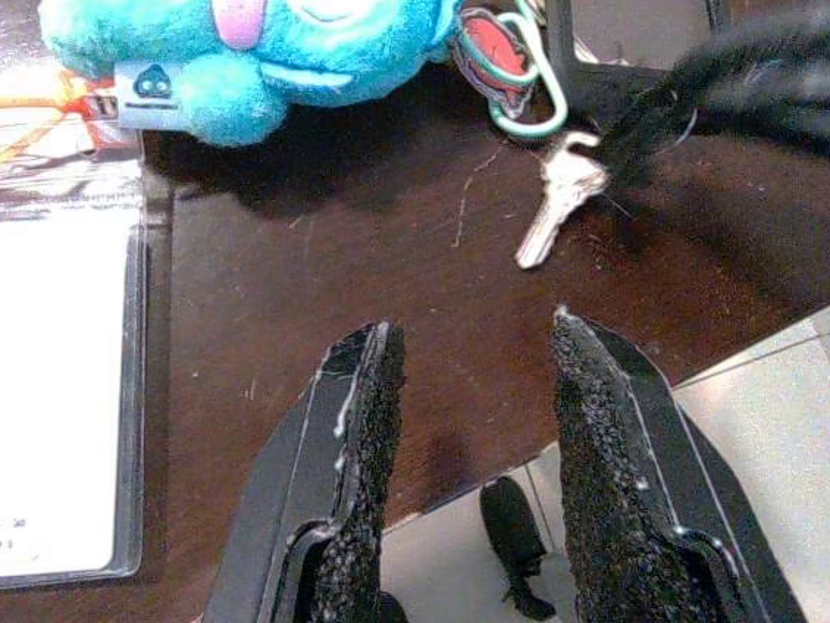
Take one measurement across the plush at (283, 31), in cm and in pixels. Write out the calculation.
Real span ≈ 9.3 cm
Opposite edges: (43, 31), (454, 31)
Span in pixels = 454 - 43 = 411 px
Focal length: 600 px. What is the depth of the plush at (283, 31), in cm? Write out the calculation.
Depth = focal length × real span / span in pixels = 600 × 9.3 / 411 = 13.6 cm
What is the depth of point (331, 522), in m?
0.065
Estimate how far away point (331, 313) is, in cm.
15.6
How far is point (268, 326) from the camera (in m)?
0.153
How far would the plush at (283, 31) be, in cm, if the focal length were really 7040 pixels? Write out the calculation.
Depth = focal length × real span / span in pixels = 7040 × 9.3 / 411 = 159.3 cm
